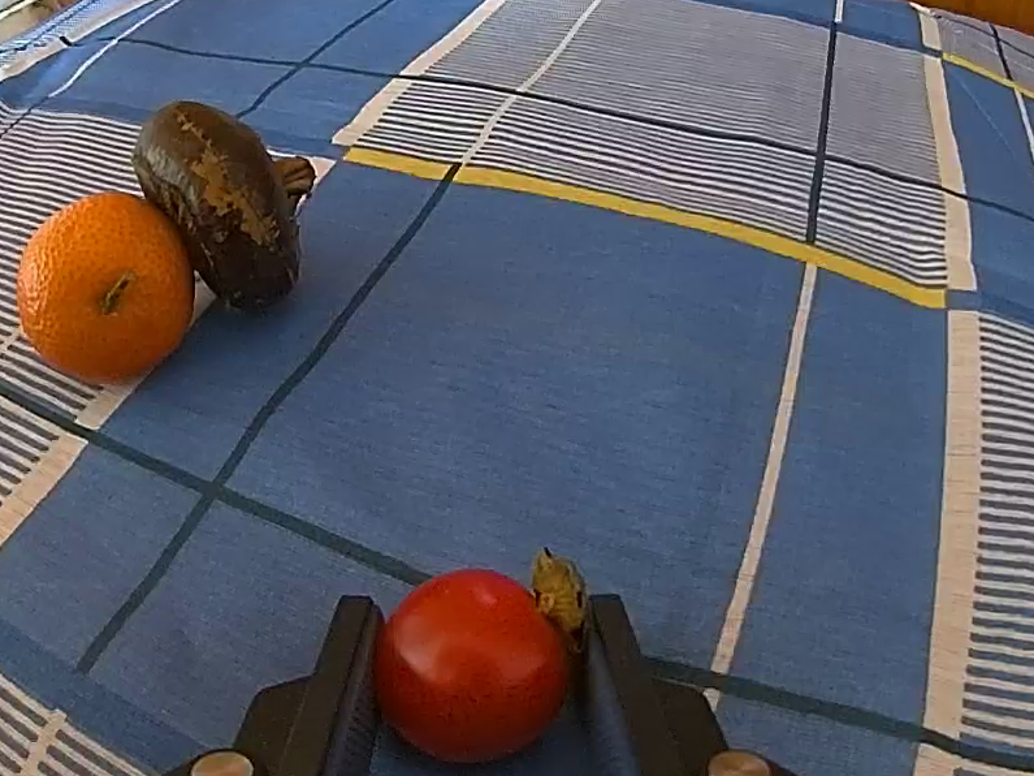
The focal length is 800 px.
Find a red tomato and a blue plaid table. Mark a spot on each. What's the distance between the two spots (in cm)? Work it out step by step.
Red tomato: at (472, 681), depth ≈ 10.0 cm
Blue plaid table: at (756, 346), depth ≈ 16.0 cm
Offset in the image plane ≈ 7.6 cm
Depth offset = 16.0 − 10.0 = 6.0 cm
Total distance = √(offset in the image plane² + depth offset²) = √(7.6² + 6.0²) = 9.7 cm
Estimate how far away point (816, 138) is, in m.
0.213
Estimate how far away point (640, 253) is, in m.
0.181
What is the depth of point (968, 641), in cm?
11.4
